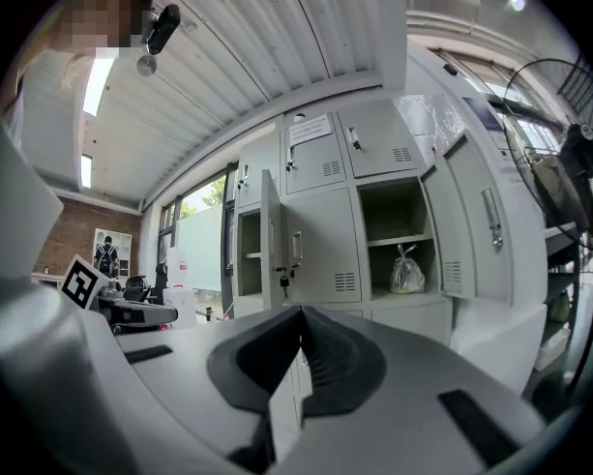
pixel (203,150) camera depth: 5.7 feet.
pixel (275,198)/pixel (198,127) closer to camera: Pixel (275,198).
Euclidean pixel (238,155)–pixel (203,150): 1.8 feet.
